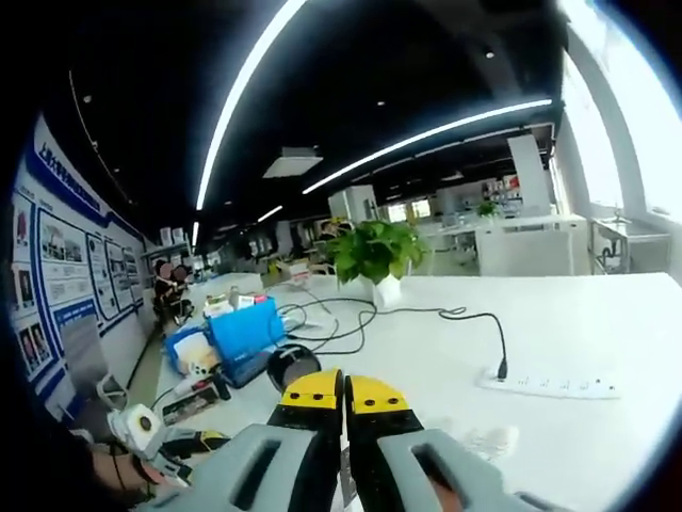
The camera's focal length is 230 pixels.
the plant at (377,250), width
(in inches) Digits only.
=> 7.7
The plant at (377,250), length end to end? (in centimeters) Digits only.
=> 29.7
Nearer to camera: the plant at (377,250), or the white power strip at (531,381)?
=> white power strip
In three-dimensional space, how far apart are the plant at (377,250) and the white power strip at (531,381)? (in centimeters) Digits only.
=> 57.3
